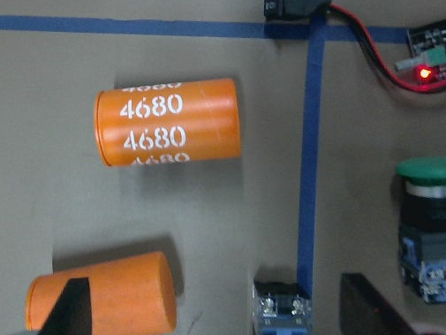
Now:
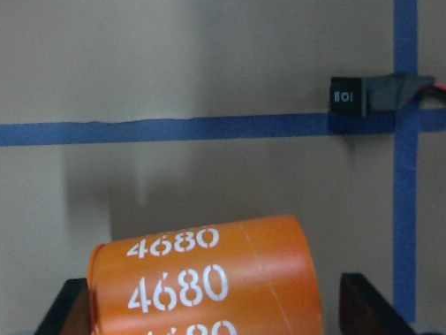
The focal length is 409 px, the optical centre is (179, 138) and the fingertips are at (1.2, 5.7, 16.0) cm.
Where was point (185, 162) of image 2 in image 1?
[167, 50]
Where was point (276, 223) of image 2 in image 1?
[220, 82]
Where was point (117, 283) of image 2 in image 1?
[113, 108]
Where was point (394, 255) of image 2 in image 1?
[303, 125]
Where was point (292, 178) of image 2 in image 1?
[238, 67]
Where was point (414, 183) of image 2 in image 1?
[320, 74]
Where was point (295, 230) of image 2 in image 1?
[230, 85]
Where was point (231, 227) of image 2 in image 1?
[190, 81]
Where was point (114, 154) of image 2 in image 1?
[120, 42]
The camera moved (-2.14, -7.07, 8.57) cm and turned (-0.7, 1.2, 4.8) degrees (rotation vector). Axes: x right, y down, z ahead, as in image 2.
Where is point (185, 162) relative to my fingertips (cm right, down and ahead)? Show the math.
Match in image 1: (167, 50)
Lens distortion: small
With the camera's turn undone = (167, 50) rotated by (0.7, -1.2, -4.8) degrees = (151, 46)
Shift in y = 46 - 162 = -116 px
Pixels from centre = 46 - 138 = -92 px
Depth = (focal length * move down - pixels from centre * move ahead) / shift = (409 * (-7.07) - (-92) * 8.57) / (-116) = (-2891.63 - (-788.44)) / (-116) = -2103.19 / (-116) = 18.1 cm
Right of the camera = (x - centre x) * depth / focal length = (185 - 179) * 18.1 / 409 = 0.3 cm
Down from the camera = (y - centre y) * depth / focal length = (162 - 138) * 18.1 / 409 = 1.1 cm
Offset = (right, down, depth) - fingertips = (0.3, 1.1, 18.1) - (1.2, 5.7, 16.0) = (-0.9, -4.6, 2.1) cm
Between the fingers? no
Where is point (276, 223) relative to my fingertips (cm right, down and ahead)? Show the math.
Match in image 1: (220, 82)
Lens distortion: small
With the camera's turn undone = (220, 82) rotated by (0.7, -1.2, -4.8) degrees = (206, 74)
Shift in y = 74 - 223 = -149 px
Pixels from centre = 74 - 138 = -64 px
Depth = (focal length * move down - pixels from centre * move ahead) / shift = (409 * (-7.07) - (-64) * 8.57) / (-149) = (-2891.63 - (-548.48)) / (-149) = -2343.15 / (-149) = 15.7 cm
Right of the camera = (x - centre x) * depth / focal length = (276 - 179) * 15.7 / 409 = 3.7 cm
Down from the camera = (y - centre y) * depth / focal length = (223 - 138) * 15.7 / 409 = 3.3 cm
Offset = (right, down, depth) - fingertips = (3.7, 3.3, 15.7) - (1.2, 5.7, 16.0) = (2.5, -2.4, -0.3) cm
Between the fingers? no
